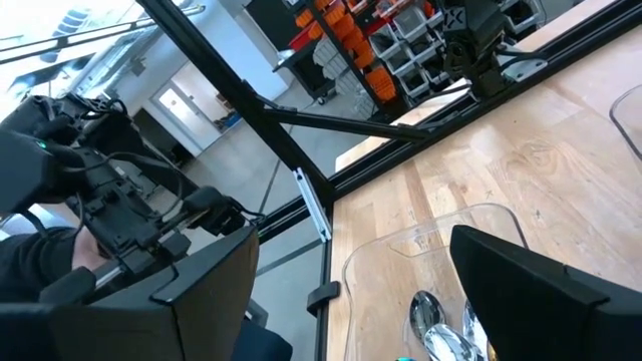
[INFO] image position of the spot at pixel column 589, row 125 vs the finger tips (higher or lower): higher
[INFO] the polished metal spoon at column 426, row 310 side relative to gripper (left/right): right
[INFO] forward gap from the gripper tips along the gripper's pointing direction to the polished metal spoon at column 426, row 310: 6.9 in
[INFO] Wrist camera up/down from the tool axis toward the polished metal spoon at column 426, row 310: down
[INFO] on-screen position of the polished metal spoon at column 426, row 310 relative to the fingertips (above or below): below
